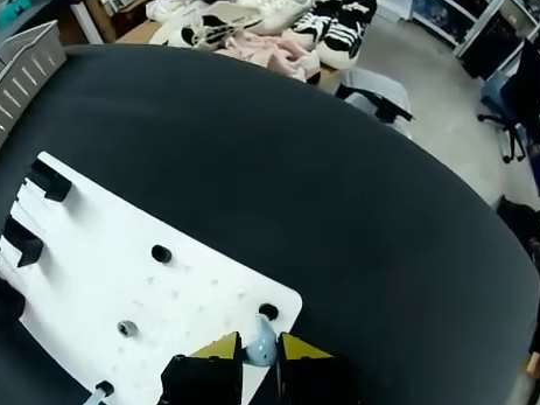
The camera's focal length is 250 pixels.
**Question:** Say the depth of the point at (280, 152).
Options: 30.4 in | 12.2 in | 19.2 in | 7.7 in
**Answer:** 7.7 in

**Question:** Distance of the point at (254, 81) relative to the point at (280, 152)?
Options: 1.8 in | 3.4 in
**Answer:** 3.4 in

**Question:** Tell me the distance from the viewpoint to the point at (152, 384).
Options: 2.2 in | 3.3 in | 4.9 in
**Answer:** 4.9 in

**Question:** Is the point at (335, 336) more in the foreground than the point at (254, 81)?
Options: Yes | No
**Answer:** Yes

